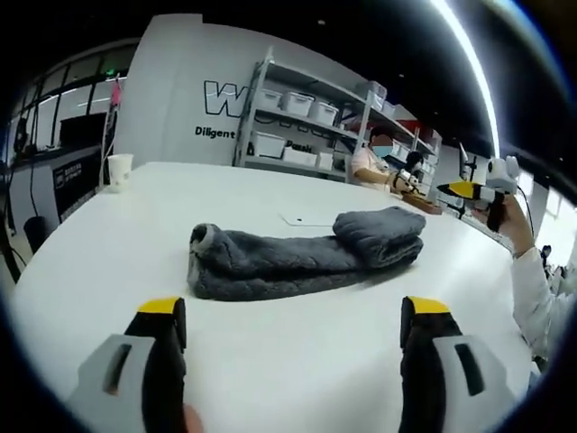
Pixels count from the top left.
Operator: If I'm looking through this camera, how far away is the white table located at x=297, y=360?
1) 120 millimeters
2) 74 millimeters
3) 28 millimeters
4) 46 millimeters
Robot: 1
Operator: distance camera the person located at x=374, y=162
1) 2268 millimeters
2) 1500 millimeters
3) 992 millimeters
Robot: 2
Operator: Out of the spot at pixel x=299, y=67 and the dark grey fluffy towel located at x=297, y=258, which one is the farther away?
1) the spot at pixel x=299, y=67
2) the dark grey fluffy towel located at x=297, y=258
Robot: 1
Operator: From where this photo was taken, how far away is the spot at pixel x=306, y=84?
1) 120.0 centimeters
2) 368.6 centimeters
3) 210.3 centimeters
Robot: 3
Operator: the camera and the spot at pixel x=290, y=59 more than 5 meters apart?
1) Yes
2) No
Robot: 2
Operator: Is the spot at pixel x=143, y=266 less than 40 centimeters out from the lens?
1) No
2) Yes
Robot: 2
